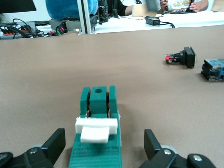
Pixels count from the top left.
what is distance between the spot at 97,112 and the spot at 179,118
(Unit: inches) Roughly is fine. ~4 in
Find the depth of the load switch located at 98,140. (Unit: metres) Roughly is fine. The load switch located at 98,140 sits about 0.11 m away.
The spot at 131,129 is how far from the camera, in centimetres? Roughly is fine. Around 17 cm.
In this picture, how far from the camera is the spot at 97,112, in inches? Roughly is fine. Maybe 6 in.
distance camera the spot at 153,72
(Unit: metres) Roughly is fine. It's about 0.29 m away.
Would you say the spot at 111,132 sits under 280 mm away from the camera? yes
